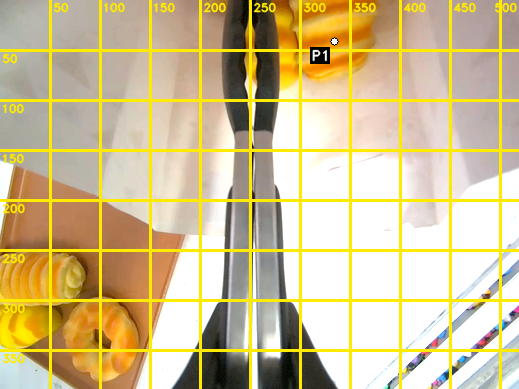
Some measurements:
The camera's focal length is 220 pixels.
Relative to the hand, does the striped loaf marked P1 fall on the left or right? right
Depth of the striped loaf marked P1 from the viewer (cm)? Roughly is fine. 18
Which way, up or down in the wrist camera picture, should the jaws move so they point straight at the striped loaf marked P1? up
